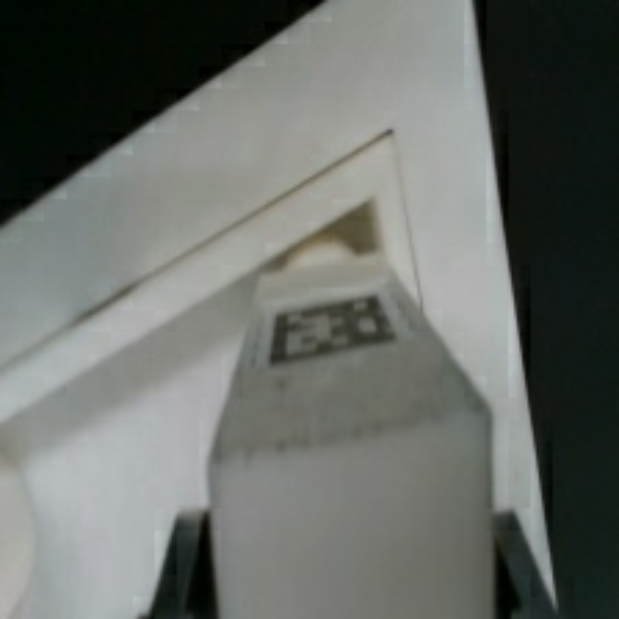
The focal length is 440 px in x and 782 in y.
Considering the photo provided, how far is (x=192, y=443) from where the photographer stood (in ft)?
0.494

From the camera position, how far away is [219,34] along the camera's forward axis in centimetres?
13.1

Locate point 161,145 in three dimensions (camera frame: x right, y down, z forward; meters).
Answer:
(-0.038, -0.023, 0.111)

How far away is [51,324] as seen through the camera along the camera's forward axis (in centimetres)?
12.4

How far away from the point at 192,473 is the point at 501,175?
11.3cm

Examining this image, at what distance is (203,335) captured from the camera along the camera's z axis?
0.468 ft

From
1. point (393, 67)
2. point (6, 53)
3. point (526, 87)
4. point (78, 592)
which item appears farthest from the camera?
point (78, 592)

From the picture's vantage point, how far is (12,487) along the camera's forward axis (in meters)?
0.160

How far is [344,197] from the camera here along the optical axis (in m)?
0.106

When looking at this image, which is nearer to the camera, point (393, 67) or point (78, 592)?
point (393, 67)

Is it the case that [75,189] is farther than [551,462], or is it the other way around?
[551,462]

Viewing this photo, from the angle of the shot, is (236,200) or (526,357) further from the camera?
(526,357)

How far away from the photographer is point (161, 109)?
13.7 centimetres

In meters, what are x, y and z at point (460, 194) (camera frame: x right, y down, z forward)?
(0.034, -0.015, 0.103)

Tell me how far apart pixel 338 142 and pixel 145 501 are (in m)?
0.104

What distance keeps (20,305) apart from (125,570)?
68mm

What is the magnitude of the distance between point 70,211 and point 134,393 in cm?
4.5

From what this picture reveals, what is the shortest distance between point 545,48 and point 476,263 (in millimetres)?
43

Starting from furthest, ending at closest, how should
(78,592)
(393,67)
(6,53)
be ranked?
(78,592) → (6,53) → (393,67)

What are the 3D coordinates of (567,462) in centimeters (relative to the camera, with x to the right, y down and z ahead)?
(7.9, 2.8, 13.6)

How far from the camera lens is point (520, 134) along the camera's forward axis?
0.403ft

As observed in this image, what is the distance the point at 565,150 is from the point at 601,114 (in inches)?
0.40

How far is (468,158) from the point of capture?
0.333ft
